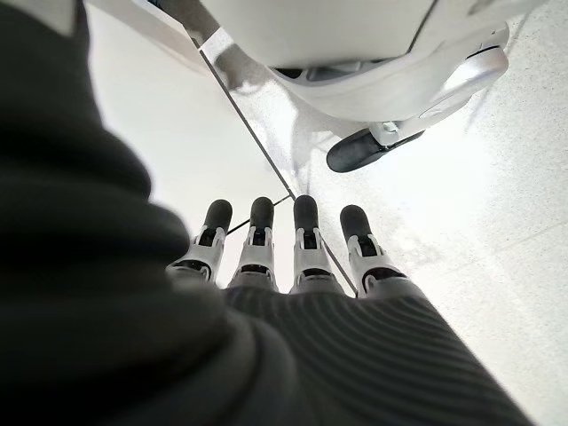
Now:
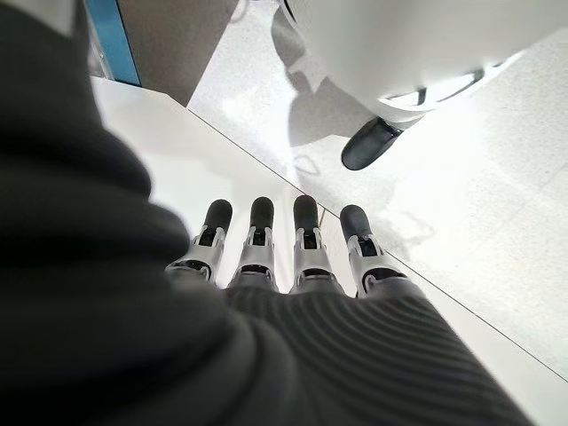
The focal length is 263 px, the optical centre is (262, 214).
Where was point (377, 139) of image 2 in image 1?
[365, 149]
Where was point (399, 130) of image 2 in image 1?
[388, 149]
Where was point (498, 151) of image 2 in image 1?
[470, 203]
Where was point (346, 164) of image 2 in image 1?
[330, 163]
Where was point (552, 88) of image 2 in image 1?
[545, 162]
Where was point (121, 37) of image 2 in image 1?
out of view
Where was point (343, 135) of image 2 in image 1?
[338, 134]
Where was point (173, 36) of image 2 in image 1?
out of view
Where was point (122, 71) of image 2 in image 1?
out of view
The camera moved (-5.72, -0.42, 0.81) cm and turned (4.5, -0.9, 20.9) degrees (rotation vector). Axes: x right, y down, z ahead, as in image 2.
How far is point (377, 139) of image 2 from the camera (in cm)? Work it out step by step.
In image 1: (365, 149)
Lens distortion: small
Without the rotation = (365, 149) rotated by (-4.5, 0.9, -20.9) degrees = (342, 137)
Parallax in x = 342 - 377 = -35 px
Pixels from centre = 342 - 262 = 80 px
Depth = (focal length * move right - pixels from centre * move ahead) / parallax = (263 * (-5.72) - 80 * 0.81) / (-35) = (-1504.36 - 64.8) / (-35) = -1569.16 / (-35) = 44.8 cm
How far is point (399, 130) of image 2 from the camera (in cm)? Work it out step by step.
In image 1: (388, 149)
Lens distortion: small
Without the rotation = (388, 149) rotated by (-4.5, 0.9, -20.9) degrees = (363, 129)
Parallax in x = 363 - 399 = -36 px
Pixels from centre = 363 - 262 = 101 px
Depth = (focal length * move right - pixels from centre * move ahead) / parallax = (263 * (-5.72) - 101 * 0.81) / (-36) = (-1504.36 - 81.81) / (-36) = -1586.17 / (-36) = 44.1 cm
